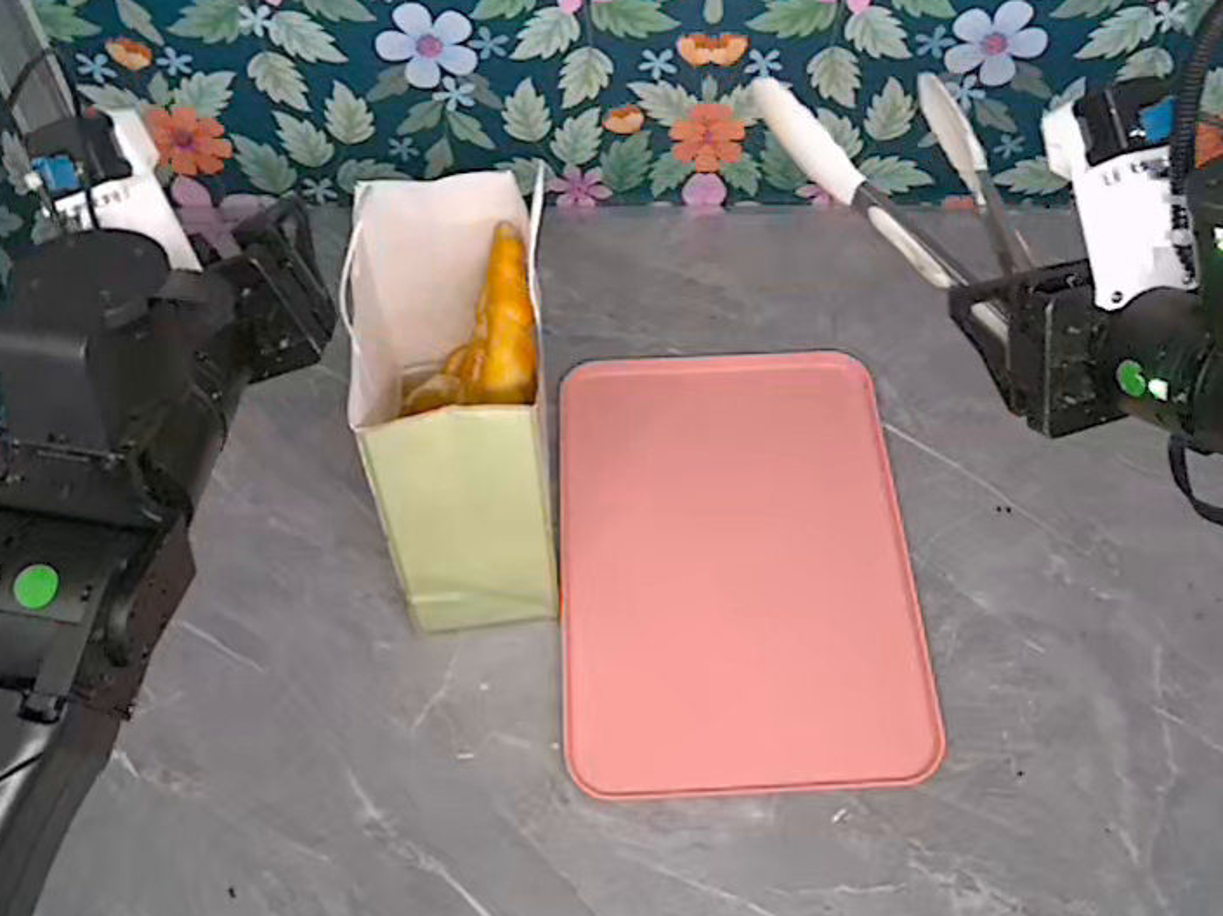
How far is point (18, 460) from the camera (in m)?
0.475
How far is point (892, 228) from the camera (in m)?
0.642
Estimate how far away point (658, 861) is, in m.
0.860
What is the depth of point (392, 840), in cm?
87.1
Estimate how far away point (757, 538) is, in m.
0.993
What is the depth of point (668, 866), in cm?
86.0
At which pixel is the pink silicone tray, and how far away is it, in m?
(743, 599), 0.972 m
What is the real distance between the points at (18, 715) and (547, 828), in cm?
51.4
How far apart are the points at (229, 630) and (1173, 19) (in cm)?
93.2
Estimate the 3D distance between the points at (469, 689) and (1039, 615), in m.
0.437
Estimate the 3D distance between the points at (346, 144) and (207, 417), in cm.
71.1
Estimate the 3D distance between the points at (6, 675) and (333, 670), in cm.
52.9
